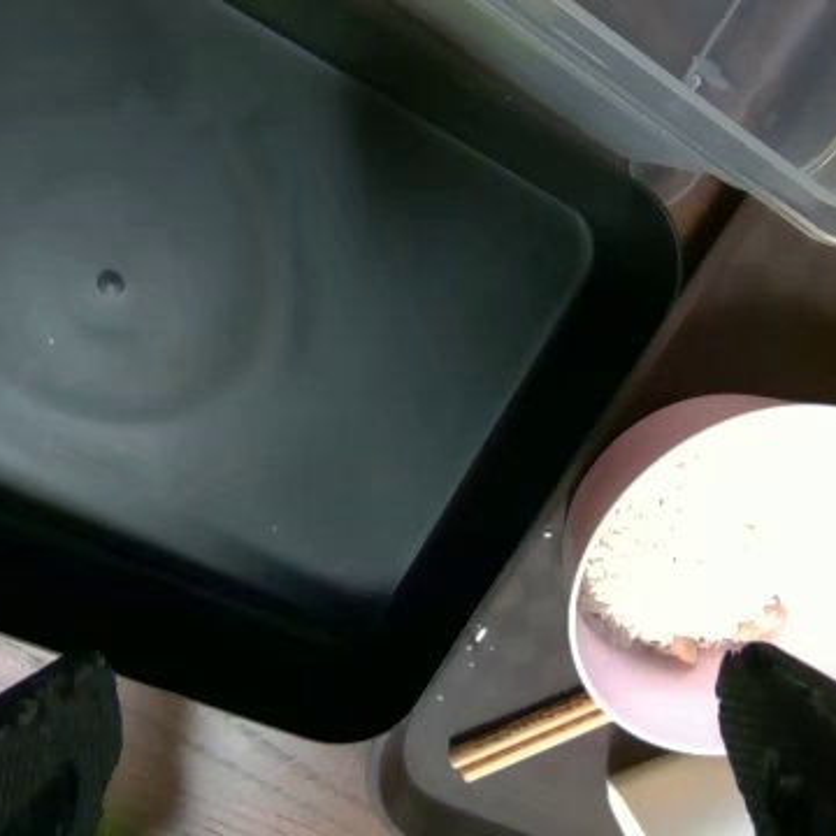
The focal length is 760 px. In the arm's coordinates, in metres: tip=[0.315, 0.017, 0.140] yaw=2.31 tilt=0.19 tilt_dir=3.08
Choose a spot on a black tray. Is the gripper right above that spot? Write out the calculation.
Black tray: pixel (110, 328)
Spot straight below the gripper: (348, 373)
Error right in the picture ≈ -0.070 m
Error up in the picture ≈ 0.015 m
Picture right, in the arm's axes = (cos(yaw), sin(yaw)) = (cos(2.31), sin(2.31)) = (-0.674, 0.739)
Picture up, in the arm's axes = (-sin(yaw), cos(yaw)) = (-0.739, -0.674)
Move = error right * picture right + error up * picture up = -0.070 * (-0.674, 0.739) + 0.015 * (-0.739, -0.674) = (0.036, -0.062) m
Target = tip + move = (0.315, 0.017) + (0.036, -0.062) = (0.351, -0.045) m
Distance to move = sqrt(0.036^2 + (-0.062)^2) = 0.072 m
Lined up (within 0.02 m)? 0.072 >= 0.02, so no
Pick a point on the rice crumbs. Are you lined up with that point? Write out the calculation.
Rice crumbs: pixel (681, 570)
Spot straight below the gripper: (348, 373)
Error right in the picture ≈ 0.111 m
Error up in the picture ≈ -0.067 m
Picture right, in the arm's axes = (cos(yaw), sin(yaw)) = (cos(2.31), sin(2.31)) = (-0.674, 0.739)
Picture up, in the arm's axes = (-sin(yaw), cos(yaw)) = (-0.739, -0.674)
Move = error right * picture right + error up * picture up = 0.111 * (-0.674, 0.739) + (-0.067) * (-0.739, -0.674) = (-0.025, 0.127) m
Target = tip + move = (0.315, 0.017) + (-0.025, 0.127) = (0.290, 0.144) m
Distance to move = sqrt((-0.025)^2 + 0.127^2) = 0.129 m
Lined up (within 0.02 m)? 0.129 >= 0.02, so no
